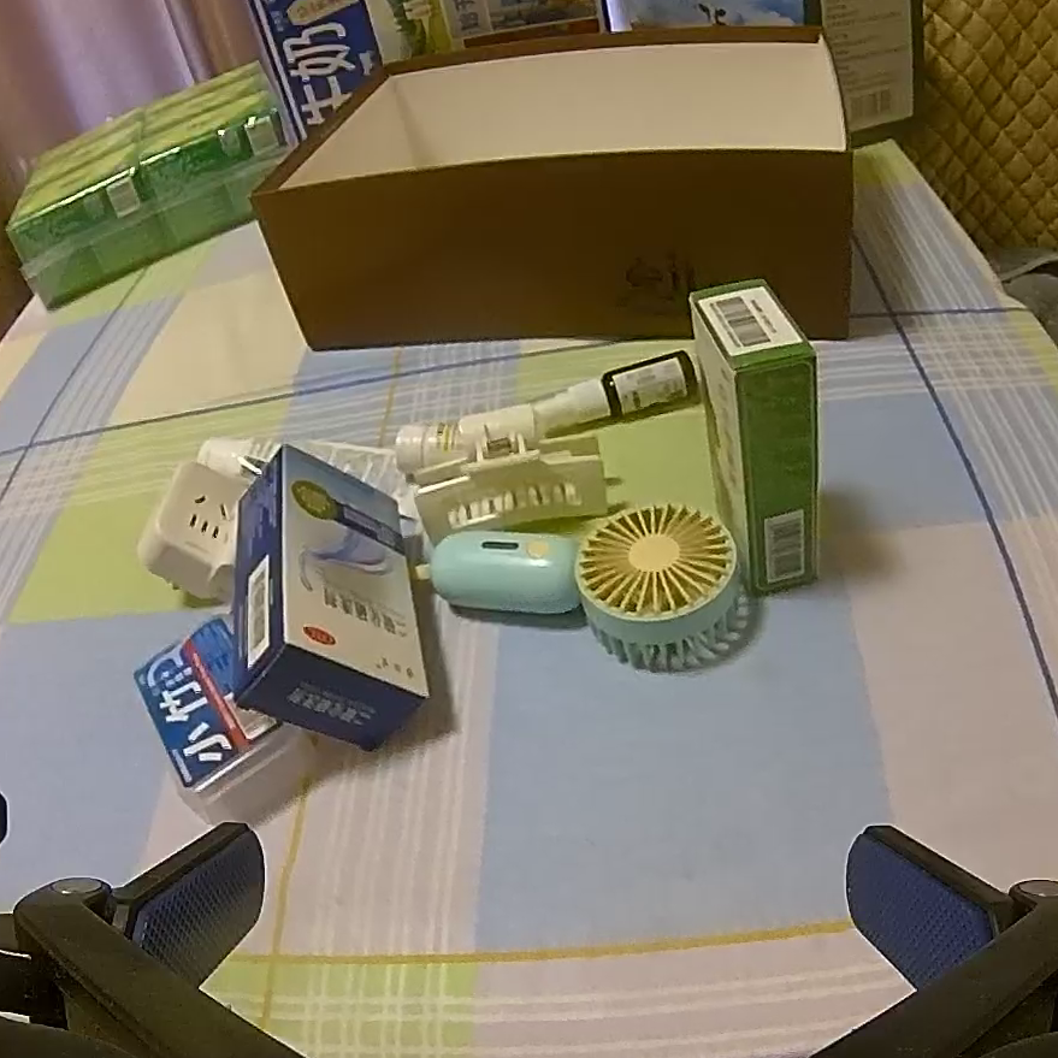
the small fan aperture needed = 6.1cm
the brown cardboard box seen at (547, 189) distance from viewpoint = 44.0cm
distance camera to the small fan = 34.2cm
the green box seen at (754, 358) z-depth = 29.0cm
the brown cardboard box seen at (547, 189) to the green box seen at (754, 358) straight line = 21.7cm
